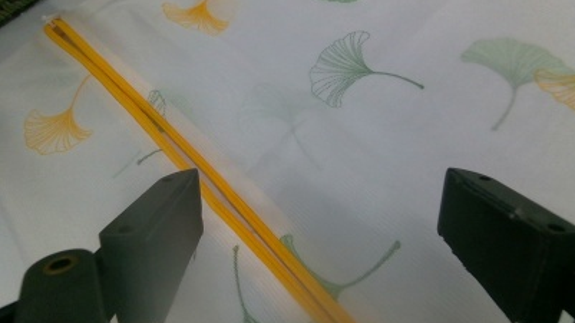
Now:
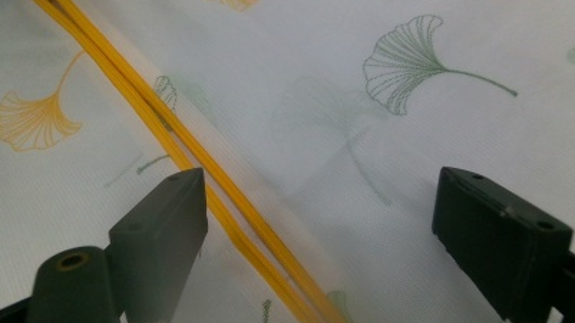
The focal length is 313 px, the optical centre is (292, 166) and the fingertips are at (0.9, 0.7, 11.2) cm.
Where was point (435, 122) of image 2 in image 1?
[362, 111]
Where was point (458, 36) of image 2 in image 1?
[381, 46]
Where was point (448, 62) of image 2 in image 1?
[373, 66]
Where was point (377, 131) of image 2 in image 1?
[319, 120]
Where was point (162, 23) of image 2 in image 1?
[152, 49]
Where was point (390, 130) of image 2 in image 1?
[327, 119]
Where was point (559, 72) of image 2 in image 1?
[455, 69]
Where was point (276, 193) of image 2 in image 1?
[240, 168]
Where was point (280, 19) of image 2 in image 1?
[245, 40]
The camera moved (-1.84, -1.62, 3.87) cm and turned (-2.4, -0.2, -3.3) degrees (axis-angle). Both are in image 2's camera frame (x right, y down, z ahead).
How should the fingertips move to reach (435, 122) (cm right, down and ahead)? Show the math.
In image 1: (362, 111)
Lens distortion: small
Without the rotation = (362, 111) rotated by (2.4, 0.2, 3.3) degrees = (367, 102)
Disparity in x = 367 - 435 = -68 px
Pixels from centre = 367 - 292 = 75 px
Depth = (focal length * move right - pixels from centre * move ahead) / disparity = (313 * (-1.84) - 75 * 3.87) / (-68) = (-575.92 - 290.25) / (-68) = -866.17 / (-68) = 12.7 cm
Right of the camera = (x - centre x) * depth / focal length = (435 - 292) * 12.7 / 313 = 5.8 cm
Down from the camera = (y - centre y) * depth / focal length = (122 - 166) * 12.7 / 313 = -1.8 cm
From the fingertips = (right, down, depth) - fingertips = (5.8, -1.8, 12.7) - (0.9, 0.7, 11.2) = (4.9, -2.5, 1.5) cm
Would the fingertips close on that exact spot? no
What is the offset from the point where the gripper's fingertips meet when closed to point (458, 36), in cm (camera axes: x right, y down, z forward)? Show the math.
In image 1: (381, 46)
Lens distortion: small
Without the rotation = (381, 46) rotated by (2.4, 0.2, 3.3) degrees = (391, 36)
Disparity in x = 391 - 458 = -67 px
Pixels from centre = 391 - 292 = 99 px
Depth = (focal length * move right - pixels from centre * move ahead) / disparity = (313 * (-1.84) - 99 * 3.87) / (-67) = (-575.92 - 383.13) / (-67) = -959.05 / (-67) = 14.3 cm
Right of the camera = (x - centre x) * depth / focal length = (458 - 292) * 14.3 / 313 = 7.6 cm
Down from the camera = (y - centre y) * depth / focal length = (36 - 166) * 14.3 / 313 = -5.9 cm
From the fingertips = (right, down, depth) - fingertips = (7.6, -5.9, 14.3) - (0.9, 0.7, 11.2) = (6.7, -6.6, 3.1) cm
Would the fingertips close on that exact spot? no
